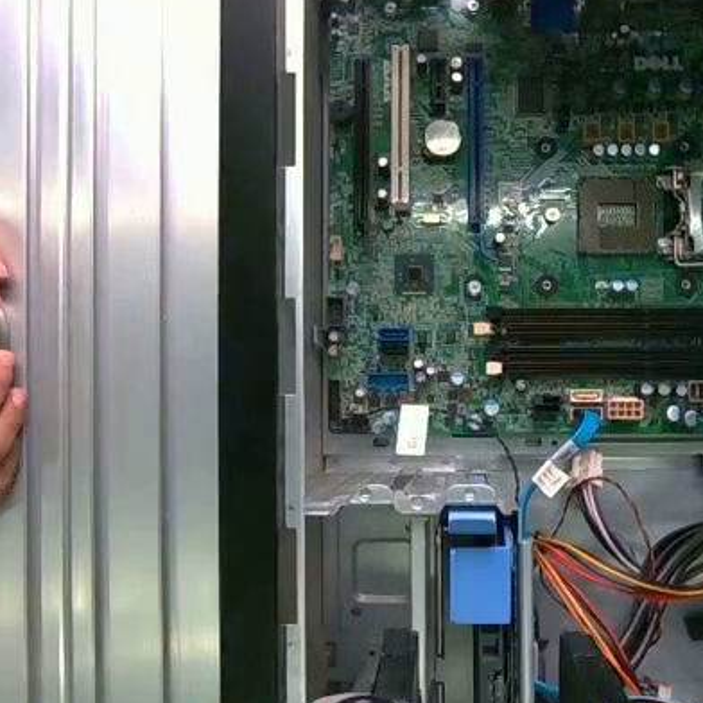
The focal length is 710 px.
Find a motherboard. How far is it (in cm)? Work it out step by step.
Location: (510, 291)
Endpoints: (550, 431), (554, 32)
Apparent span = sqrt((554 - 550)**2 + (431 - 32)**2) = 399 px
True span ~ 21.8 cm
Distance = focal length * true span / apparent span = 710 * 21.8 / 399 = 38.8 cm
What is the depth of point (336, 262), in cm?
38.7
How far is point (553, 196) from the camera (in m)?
0.38
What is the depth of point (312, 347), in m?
0.38
